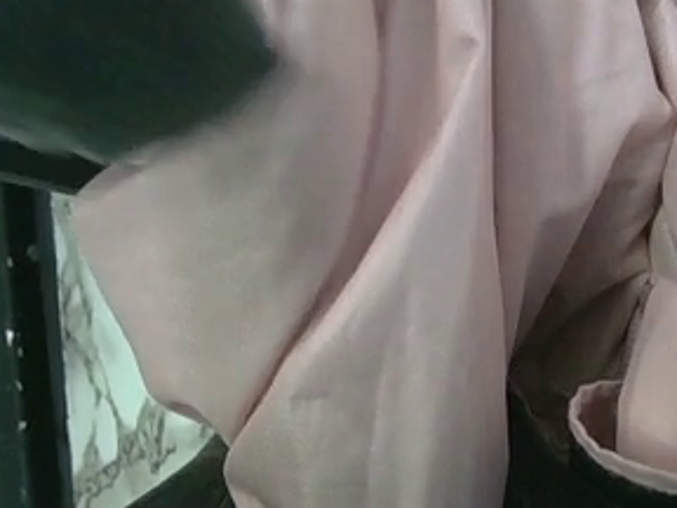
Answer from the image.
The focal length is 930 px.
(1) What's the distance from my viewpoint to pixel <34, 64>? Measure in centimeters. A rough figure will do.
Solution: That's 6 cm.
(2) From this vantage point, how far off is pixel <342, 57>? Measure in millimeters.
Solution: I'd say 91 mm.
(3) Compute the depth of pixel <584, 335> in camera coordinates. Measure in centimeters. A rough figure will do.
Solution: Estimated at 12 cm.
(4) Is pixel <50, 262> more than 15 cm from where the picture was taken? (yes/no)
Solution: yes
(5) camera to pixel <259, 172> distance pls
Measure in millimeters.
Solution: 86 mm.
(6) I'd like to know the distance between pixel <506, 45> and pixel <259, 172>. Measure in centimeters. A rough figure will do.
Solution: 4 cm
